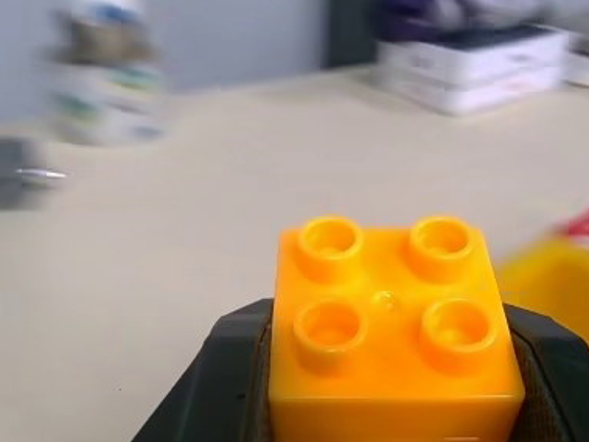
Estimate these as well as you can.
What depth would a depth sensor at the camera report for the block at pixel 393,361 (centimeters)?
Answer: 7.6
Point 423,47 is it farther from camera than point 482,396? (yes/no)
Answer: Yes.
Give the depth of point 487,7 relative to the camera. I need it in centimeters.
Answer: 58.0
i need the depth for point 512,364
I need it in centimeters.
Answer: 7.5
